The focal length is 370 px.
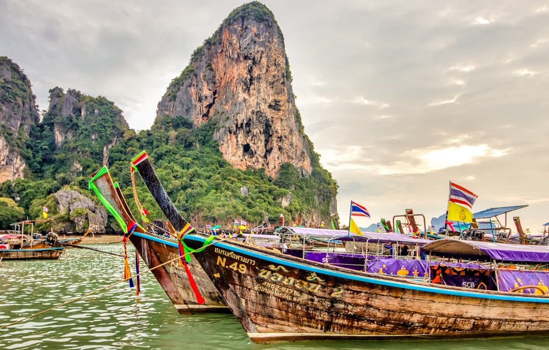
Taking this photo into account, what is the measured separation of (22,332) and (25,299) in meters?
4.11

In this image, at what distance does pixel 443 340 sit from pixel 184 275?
230 inches

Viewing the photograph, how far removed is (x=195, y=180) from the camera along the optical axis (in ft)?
232

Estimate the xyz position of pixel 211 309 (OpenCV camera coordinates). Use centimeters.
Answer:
(-159, 339, 932)

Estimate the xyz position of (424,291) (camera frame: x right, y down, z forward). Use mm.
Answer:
(2694, 2101, 6680)

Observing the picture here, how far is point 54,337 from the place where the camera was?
7344 mm

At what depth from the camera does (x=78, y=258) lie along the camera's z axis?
88.9ft

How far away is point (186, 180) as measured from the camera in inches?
2712

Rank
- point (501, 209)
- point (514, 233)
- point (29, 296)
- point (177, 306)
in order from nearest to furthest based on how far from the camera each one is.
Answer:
1. point (177, 306)
2. point (29, 296)
3. point (501, 209)
4. point (514, 233)

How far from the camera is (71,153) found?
79812 mm

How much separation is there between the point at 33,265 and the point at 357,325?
70.5 ft

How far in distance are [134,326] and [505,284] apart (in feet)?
26.7

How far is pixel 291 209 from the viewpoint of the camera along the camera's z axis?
7512cm

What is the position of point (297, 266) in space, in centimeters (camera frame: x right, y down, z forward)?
(41, 159, 645)

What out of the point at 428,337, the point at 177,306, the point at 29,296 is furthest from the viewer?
the point at 29,296

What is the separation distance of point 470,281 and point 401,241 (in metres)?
2.12

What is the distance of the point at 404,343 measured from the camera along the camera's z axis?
696 cm

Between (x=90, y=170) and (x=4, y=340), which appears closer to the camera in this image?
(x=4, y=340)

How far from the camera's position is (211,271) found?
705cm

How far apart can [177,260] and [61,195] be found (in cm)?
5633

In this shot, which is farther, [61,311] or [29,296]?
[29,296]

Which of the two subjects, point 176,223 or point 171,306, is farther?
point 171,306

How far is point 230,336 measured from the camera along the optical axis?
24.7 feet
